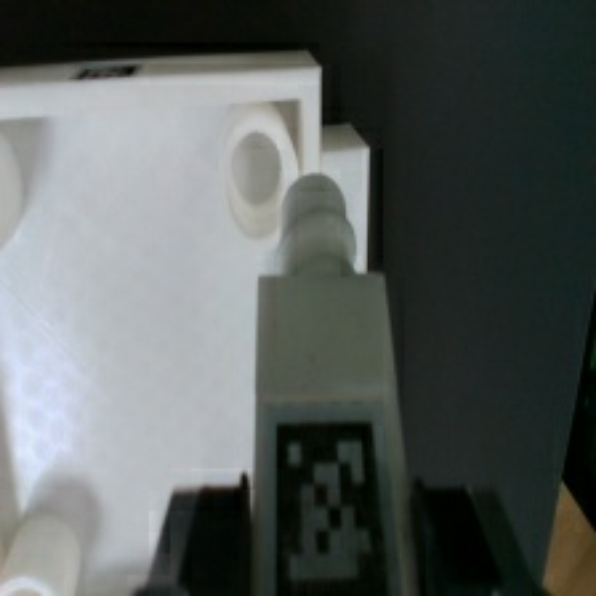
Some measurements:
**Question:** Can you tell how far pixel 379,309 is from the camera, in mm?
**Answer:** Roughly 89 mm.

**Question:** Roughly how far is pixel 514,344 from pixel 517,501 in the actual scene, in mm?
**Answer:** Roughly 67 mm.

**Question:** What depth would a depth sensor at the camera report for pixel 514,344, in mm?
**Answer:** Roughly 243 mm.

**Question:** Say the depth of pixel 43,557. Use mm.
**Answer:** Roughly 204 mm.

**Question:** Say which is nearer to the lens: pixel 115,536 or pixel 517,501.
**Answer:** Pixel 115,536.

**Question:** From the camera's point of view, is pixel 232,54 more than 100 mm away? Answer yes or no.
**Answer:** Yes.

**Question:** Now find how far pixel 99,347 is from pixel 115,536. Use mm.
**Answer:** Roughly 64 mm.

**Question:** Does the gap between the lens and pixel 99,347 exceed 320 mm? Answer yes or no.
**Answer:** No.

